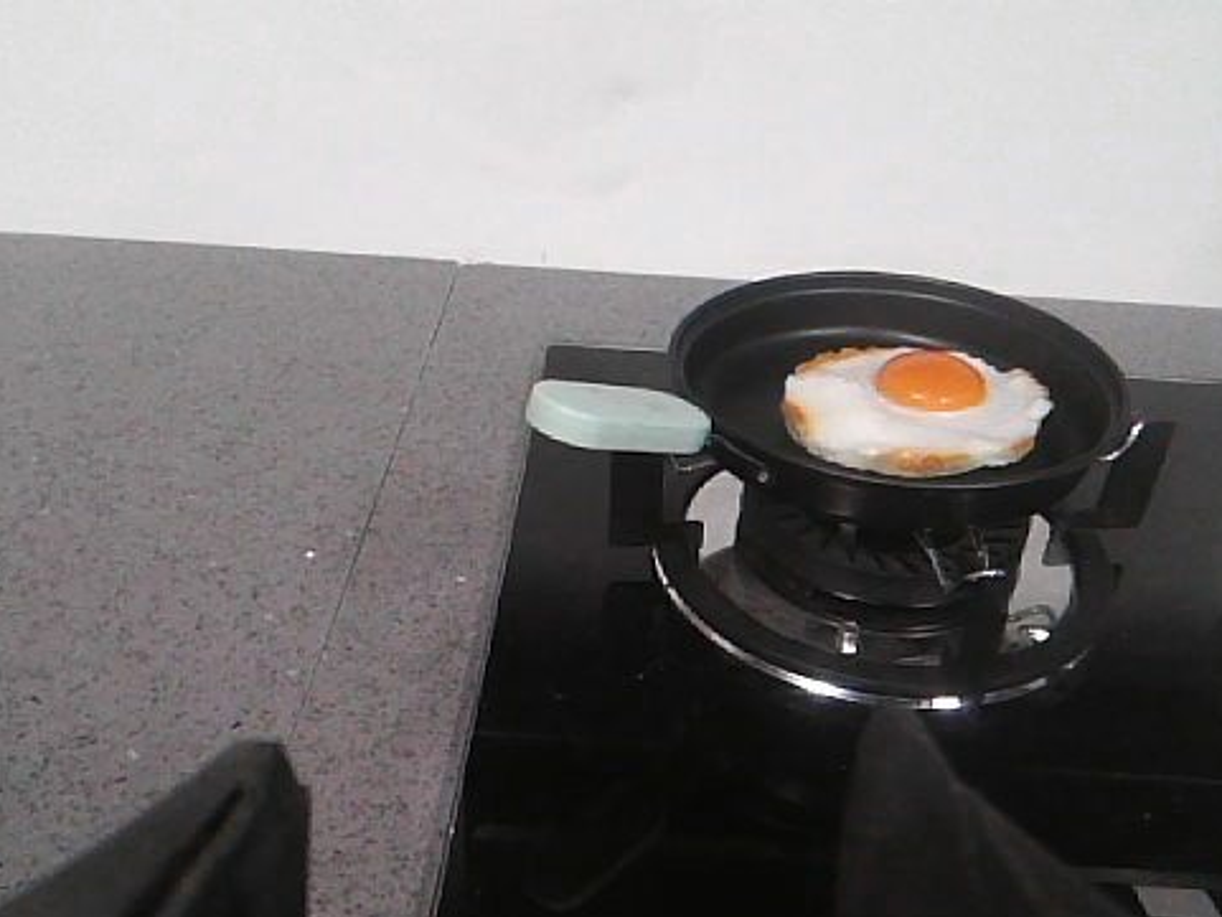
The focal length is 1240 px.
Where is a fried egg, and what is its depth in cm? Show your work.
Pixel: (915, 412)
Endpoints: (783, 412), (1047, 412)
Size in pixels = 1047 − 783 = 264 px
Physical size ≈ 9.8 cm
Depth = focal length × physical size / size in pixels = 1240 × 9.8 / 264 = 46.0 cm
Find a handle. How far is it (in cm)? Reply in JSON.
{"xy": [577, 412], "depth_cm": 36.2}
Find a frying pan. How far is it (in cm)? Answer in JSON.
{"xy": [740, 344], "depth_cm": 50.3}
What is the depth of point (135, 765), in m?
0.409
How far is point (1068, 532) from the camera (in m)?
0.505
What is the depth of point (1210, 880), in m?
0.380
